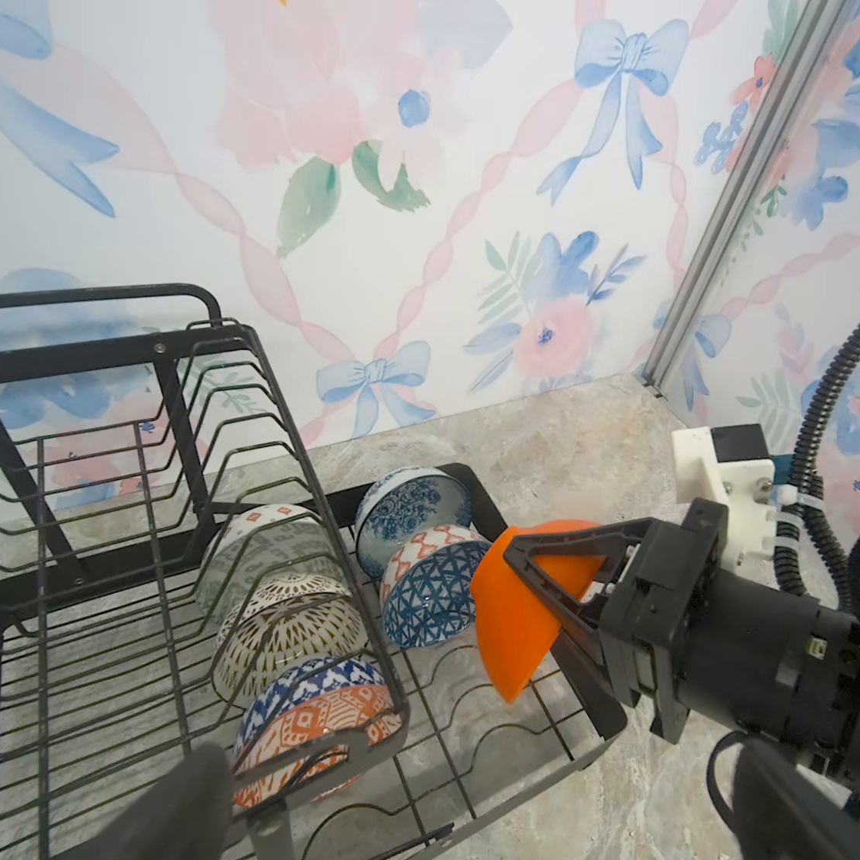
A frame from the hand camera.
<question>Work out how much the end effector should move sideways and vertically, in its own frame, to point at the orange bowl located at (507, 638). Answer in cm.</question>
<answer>It's 1.6 cm to the right and 11.3 cm down in the gripper's frame.</answer>
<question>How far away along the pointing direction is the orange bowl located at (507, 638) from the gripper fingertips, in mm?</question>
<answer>About 153 mm.</answer>
